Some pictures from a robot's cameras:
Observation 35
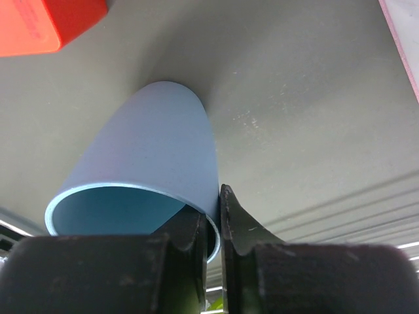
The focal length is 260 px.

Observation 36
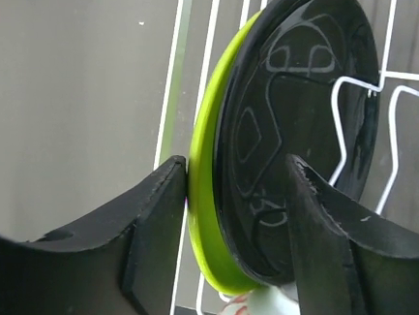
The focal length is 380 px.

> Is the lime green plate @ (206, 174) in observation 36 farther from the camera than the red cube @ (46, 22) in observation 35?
Yes
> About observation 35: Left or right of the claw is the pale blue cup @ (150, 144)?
Left
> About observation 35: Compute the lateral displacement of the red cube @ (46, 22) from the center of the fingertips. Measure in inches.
2.7 in to the left
